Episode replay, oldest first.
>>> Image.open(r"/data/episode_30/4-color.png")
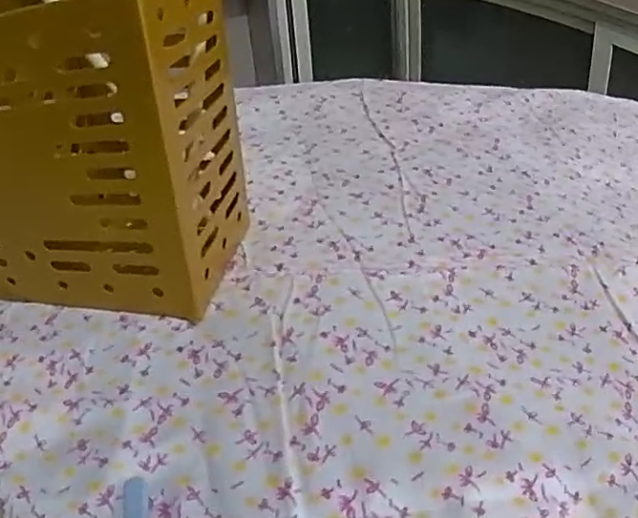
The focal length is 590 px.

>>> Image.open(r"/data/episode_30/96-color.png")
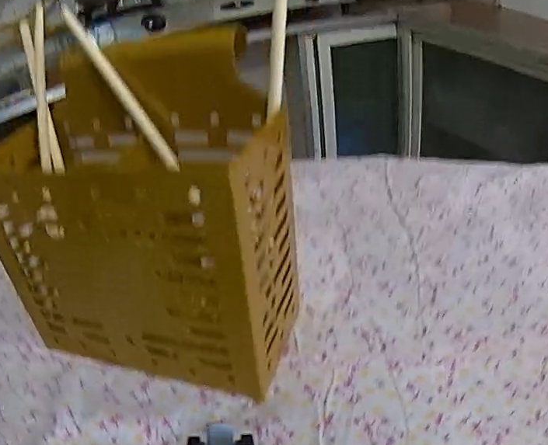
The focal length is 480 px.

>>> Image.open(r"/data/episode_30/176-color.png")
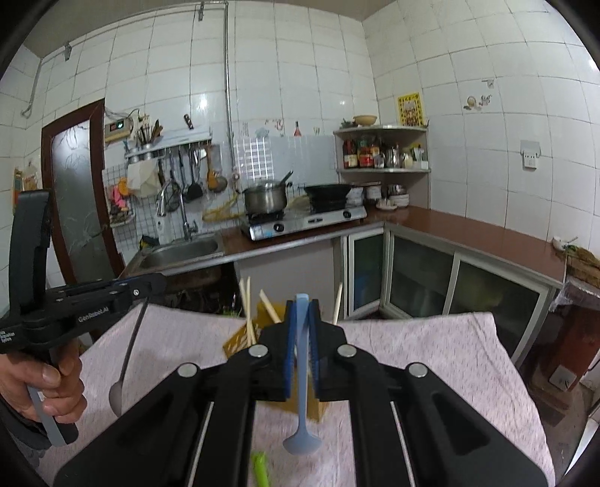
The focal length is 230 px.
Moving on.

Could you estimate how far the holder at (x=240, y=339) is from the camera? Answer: 0.340 m
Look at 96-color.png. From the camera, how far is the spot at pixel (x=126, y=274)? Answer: 0.213 m
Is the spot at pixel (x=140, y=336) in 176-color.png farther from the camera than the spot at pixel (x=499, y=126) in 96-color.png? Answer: Nope
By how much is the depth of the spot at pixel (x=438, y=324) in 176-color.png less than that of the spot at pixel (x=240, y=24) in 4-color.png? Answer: 0.712 m
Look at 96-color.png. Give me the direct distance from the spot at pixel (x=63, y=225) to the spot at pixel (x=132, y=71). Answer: 0.091 m
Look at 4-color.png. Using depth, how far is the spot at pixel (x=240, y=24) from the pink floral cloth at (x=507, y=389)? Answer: 1.141 m
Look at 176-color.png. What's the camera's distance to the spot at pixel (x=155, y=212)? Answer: 1.317 m
